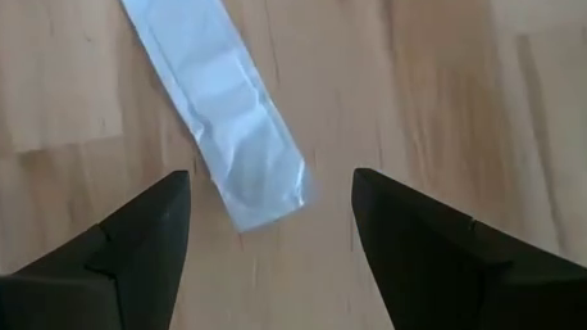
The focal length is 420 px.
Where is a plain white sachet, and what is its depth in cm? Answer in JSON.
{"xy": [186, 30], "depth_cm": 13.2}
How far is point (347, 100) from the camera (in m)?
0.13
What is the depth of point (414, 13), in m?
0.14
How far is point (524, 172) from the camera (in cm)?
13.5
